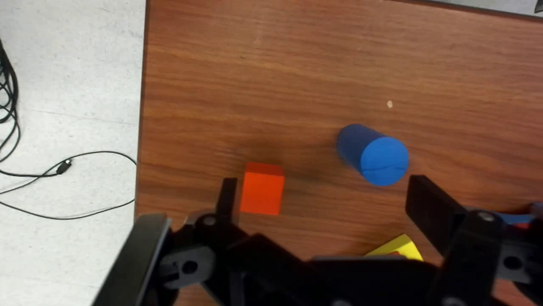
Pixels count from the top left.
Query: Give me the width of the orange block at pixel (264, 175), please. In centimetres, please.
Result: 2.8 centimetres
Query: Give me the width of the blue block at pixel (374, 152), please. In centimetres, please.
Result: 2.7 centimetres
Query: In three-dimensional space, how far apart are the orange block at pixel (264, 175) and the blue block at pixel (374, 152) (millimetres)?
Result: 77 millimetres
